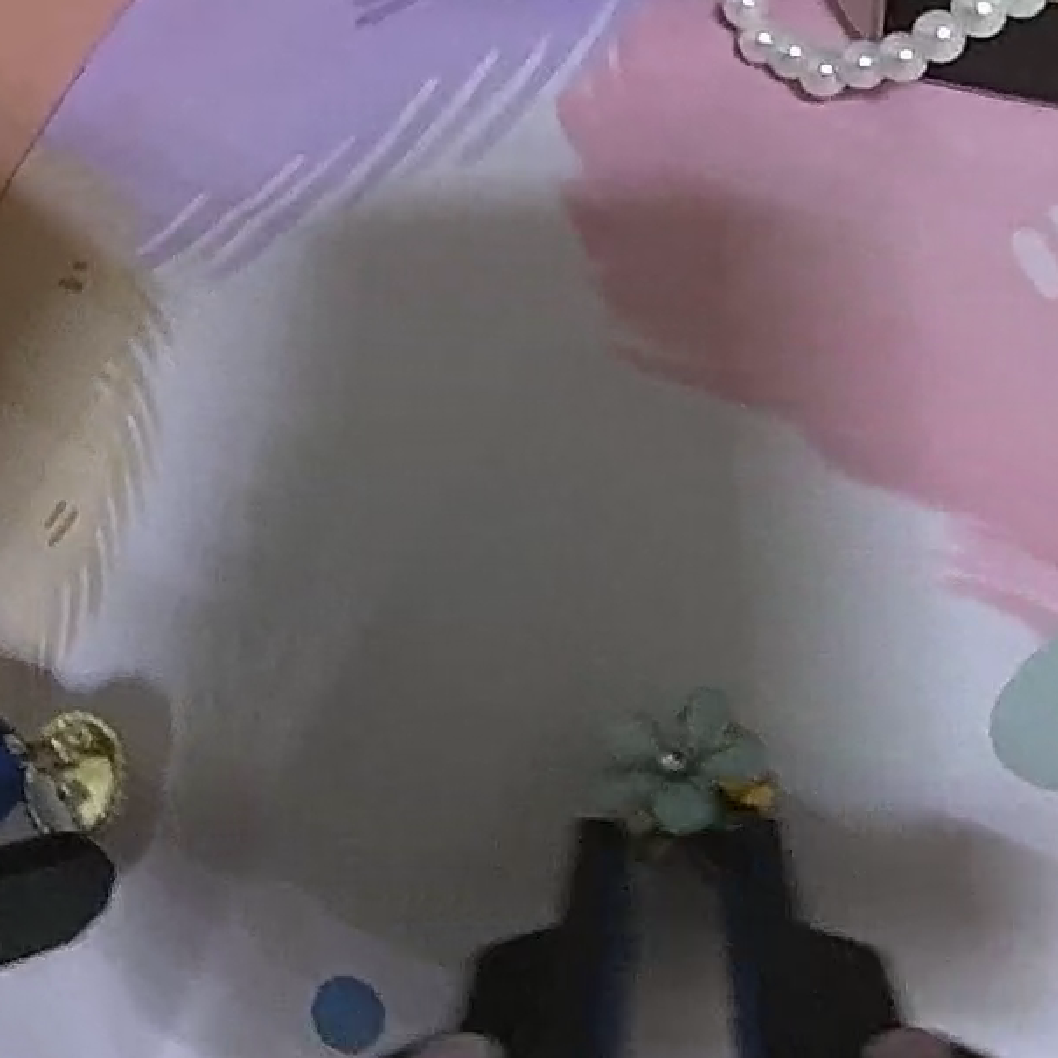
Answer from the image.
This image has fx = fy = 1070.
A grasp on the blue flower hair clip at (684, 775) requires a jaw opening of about 1.5 centimeters.
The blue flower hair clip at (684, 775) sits 12.9 centimeters from the camera.
